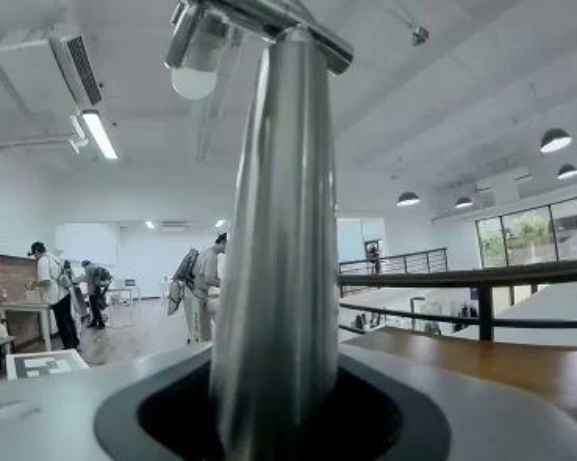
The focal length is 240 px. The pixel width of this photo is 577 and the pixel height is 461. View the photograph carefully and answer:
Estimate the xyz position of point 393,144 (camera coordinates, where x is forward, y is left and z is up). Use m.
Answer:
(4.941, -2.372, 1.935)

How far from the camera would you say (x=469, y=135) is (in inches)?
171.66

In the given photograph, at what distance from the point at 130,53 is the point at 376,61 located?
3.090 m

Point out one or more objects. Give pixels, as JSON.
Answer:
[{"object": "bulb", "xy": [194, 80]}]

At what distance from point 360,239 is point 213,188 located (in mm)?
3966

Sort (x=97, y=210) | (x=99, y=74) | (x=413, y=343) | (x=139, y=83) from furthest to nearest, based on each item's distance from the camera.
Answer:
1. (x=97, y=210)
2. (x=139, y=83)
3. (x=99, y=74)
4. (x=413, y=343)

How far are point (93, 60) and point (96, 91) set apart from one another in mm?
707

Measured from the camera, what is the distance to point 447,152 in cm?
515.0

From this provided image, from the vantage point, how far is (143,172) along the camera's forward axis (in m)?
4.074

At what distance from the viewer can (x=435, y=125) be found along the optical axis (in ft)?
13.742

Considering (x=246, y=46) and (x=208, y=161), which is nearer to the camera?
(x=246, y=46)

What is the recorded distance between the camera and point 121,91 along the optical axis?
239.0 cm

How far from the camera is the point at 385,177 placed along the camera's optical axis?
606.2cm

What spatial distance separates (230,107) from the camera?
3305 mm

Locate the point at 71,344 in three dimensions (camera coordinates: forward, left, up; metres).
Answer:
(2.855, 3.607, -1.926)

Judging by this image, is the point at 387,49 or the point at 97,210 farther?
the point at 97,210

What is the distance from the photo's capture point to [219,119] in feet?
10.988

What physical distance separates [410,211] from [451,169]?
5.457 feet
